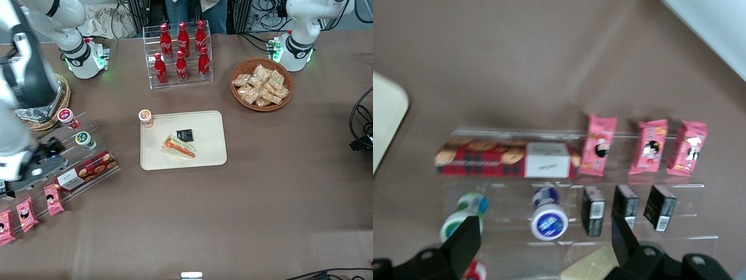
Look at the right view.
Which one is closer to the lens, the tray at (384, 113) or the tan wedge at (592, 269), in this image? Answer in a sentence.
Of the tray at (384, 113) and the tan wedge at (592, 269), nearest the camera position is the tray.
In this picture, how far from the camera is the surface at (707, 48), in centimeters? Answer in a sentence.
The estimated depth of the surface at (707, 48) from the camera is 49.8 centimetres.
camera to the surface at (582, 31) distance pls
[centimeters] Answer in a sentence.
By my estimate, the surface at (582, 31) is 45.2 centimetres from the camera.
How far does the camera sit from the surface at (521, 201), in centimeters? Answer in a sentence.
The range from the camera to the surface at (521, 201) is 51.2 centimetres.
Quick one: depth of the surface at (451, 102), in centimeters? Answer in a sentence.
The picture puts the surface at (451, 102) at a depth of 44.7 centimetres.
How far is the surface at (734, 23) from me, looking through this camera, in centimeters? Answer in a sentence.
From the lens, the surface at (734, 23) is about 48.7 centimetres away.
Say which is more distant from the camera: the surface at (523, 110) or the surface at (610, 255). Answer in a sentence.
Measured from the camera, the farther of the surface at (523, 110) and the surface at (610, 255) is the surface at (610, 255).
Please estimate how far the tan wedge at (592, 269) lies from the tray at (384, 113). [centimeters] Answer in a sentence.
The vector from the tan wedge at (592, 269) to the tray at (384, 113) has a length of 60.0 centimetres.
